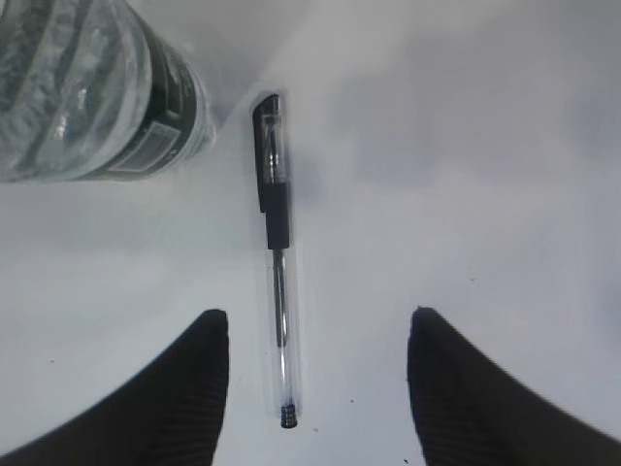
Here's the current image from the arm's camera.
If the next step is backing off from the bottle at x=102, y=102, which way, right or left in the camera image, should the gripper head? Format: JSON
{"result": "right"}
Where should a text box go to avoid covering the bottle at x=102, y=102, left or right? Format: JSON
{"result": "right"}
